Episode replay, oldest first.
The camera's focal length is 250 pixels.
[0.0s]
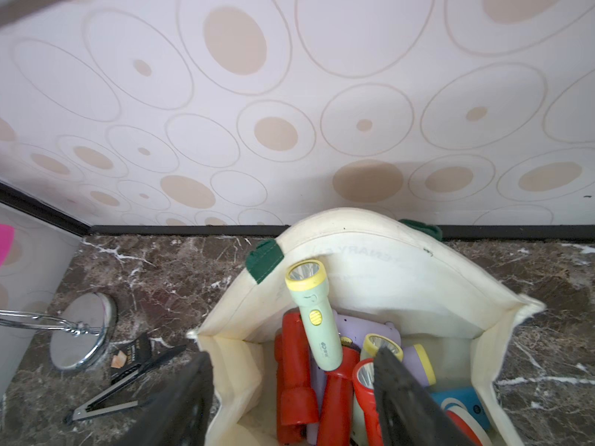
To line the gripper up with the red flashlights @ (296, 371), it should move 0.4 centimeters to the right and 20.9 centimeters down.
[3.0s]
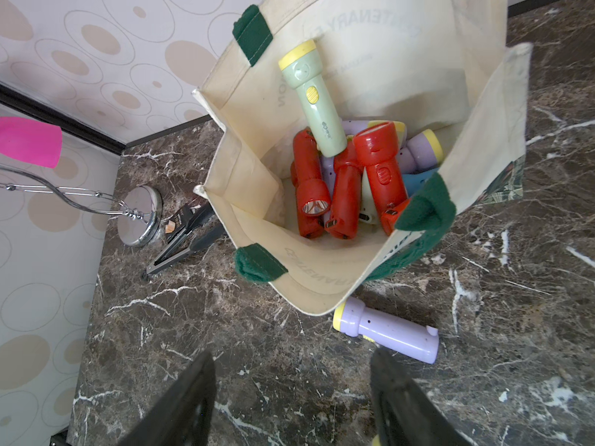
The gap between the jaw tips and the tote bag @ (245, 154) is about 20.8 centimeters.
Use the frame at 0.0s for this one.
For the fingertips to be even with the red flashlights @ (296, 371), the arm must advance 14.0 centimeters.
